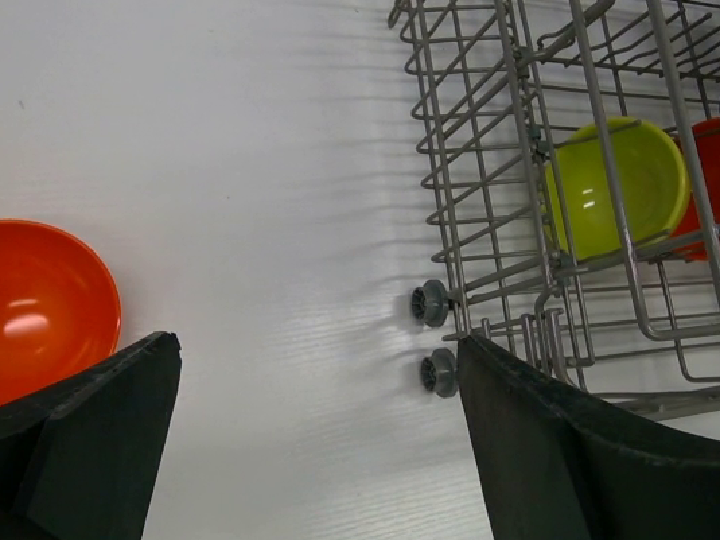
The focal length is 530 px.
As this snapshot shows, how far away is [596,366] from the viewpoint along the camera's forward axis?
0.439 metres

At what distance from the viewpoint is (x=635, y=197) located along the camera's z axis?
39.5 centimetres

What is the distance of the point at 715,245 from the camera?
0.199m

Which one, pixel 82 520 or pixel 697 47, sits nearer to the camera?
pixel 82 520

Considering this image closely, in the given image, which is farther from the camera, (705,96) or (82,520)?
(705,96)

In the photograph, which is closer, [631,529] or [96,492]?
[631,529]

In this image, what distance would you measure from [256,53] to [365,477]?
1.103 ft

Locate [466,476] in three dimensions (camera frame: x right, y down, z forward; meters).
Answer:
(0.080, 0.155, 0.393)

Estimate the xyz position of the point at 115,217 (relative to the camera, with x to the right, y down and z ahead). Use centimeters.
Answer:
(-16.8, -3.6, 35.5)

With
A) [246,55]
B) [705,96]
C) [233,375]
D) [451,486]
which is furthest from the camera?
[705,96]

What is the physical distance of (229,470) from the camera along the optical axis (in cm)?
34.0

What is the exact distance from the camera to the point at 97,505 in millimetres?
96

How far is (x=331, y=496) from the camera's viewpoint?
0.357 metres

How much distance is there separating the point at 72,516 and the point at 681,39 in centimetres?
66.5

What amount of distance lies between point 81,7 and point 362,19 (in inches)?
8.85

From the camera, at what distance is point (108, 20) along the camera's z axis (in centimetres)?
38.8

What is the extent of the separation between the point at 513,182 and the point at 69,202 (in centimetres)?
33.3

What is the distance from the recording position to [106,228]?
1.153ft

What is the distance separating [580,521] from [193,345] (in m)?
0.312

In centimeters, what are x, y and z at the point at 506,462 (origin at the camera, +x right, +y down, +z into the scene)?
(3.0, 4.0, 10.9)

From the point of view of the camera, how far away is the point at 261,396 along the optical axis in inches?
14.10

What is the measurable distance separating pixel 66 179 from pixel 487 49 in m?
0.363

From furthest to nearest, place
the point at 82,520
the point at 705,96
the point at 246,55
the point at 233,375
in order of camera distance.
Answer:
the point at 705,96, the point at 246,55, the point at 233,375, the point at 82,520
